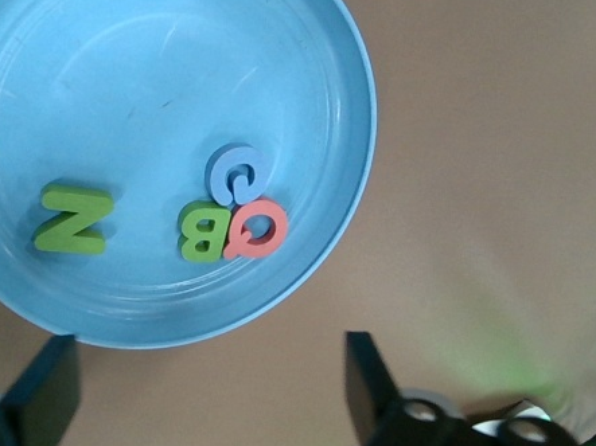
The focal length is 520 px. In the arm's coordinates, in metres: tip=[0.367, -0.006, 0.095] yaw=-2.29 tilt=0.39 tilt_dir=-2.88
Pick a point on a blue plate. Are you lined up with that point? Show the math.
Blue plate: at (148, 36)
Going straight down, the gripper lands at: (152, 217)
Error right in the picture ~ 0.004 m
Error up in the picture ~ 0.086 m
Picture right, in the arm's axes = (cos(yaw), sin(yaw)) = (cos(-2.29), sin(-2.29)) = (-0.659, -0.752)
Picture up, in the arm's axes = (-sin(yaw), cos(yaw)) = (0.752, -0.659)
Move = error right * picture right + error up * picture up = 0.004 * (-0.659, -0.752) + 0.086 * (0.752, -0.659) = (0.062, -0.060) m
Target = tip + move = (0.367, -0.006) + (0.062, -0.060) = (0.429, -0.066) m
Length of the move = sqrt(0.062**2 + (-0.060)**2) = 0.086 m
Lined up (within 0.02 m)? 0.086 >= 0.02, so no
